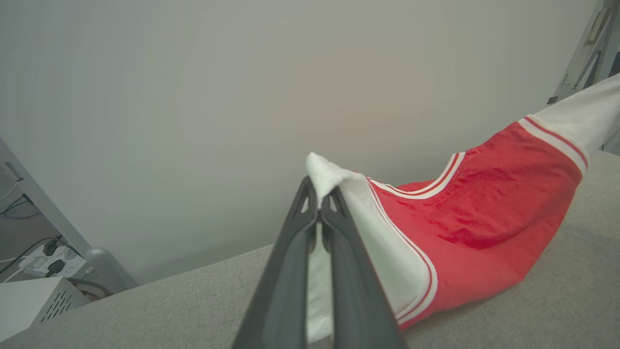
Judging by eye, the surface at (222, 330) is 21.7 cm from the camera.
How much farther the surface at (244, 16) is than the surface at (502, 302) from the camera: 10.4 cm.
Depth-wise, the surface at (528, 25) exceeds the surface at (137, 335) by 24.7 cm.
From the lens, the surface at (183, 335) is about 21.5 cm away.
In this image, the depth of the surface at (404, 152) is roughly 55.0 cm.
